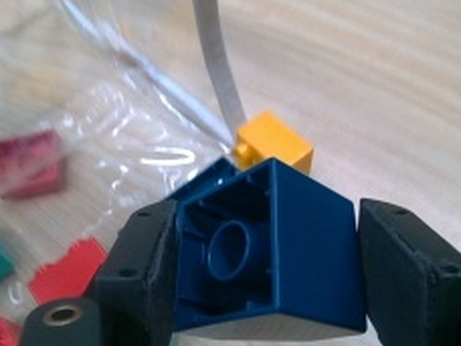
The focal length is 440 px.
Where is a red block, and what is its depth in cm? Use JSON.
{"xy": [61, 278], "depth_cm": 17.0}
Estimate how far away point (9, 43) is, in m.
0.295
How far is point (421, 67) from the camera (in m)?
0.256
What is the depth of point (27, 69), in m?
0.280
